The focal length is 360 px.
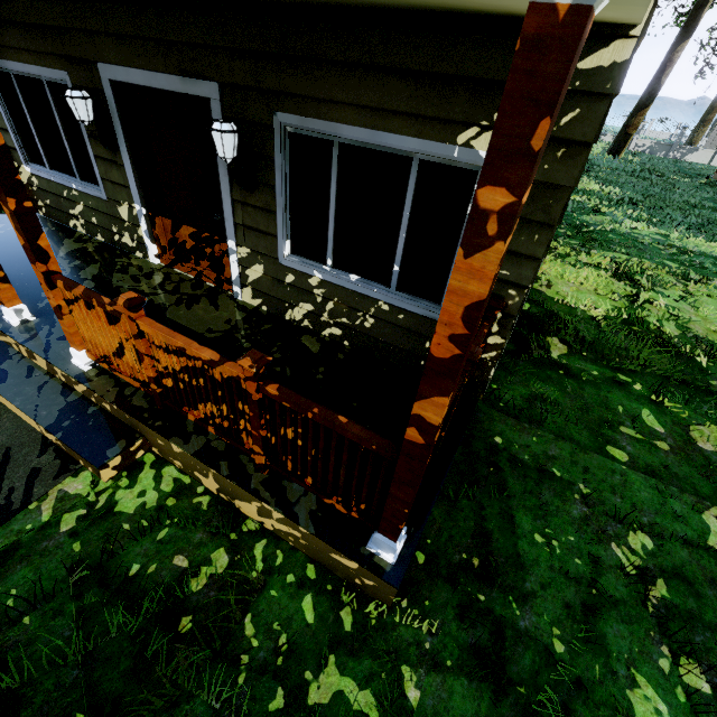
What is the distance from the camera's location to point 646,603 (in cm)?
261

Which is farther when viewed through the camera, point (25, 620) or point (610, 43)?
point (25, 620)

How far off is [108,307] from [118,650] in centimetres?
221

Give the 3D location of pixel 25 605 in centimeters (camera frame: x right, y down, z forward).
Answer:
(-214, 159, 230)

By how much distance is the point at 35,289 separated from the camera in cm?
432

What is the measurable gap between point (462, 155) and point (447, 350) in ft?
6.44

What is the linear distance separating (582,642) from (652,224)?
1382 cm

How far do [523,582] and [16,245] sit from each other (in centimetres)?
738

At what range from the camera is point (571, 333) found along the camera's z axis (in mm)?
5465

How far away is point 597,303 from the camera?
6598 mm

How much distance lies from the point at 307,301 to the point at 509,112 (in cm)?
333

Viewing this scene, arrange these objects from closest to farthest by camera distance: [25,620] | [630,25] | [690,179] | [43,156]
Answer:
[630,25] < [25,620] < [43,156] < [690,179]

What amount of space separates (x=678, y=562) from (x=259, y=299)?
477 centimetres

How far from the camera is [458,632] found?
2.38m

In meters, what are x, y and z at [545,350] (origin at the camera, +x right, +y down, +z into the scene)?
(2.69, -0.12, 5.18)

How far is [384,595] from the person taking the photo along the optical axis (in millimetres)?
2340

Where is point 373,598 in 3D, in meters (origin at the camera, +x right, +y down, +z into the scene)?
(0.10, 1.65, 2.46)

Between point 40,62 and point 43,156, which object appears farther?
point 43,156

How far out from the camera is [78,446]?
2.96 m

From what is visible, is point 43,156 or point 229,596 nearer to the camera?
point 229,596

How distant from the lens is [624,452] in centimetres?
380

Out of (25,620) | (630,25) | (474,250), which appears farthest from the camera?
(25,620)

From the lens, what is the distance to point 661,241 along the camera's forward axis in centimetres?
1025
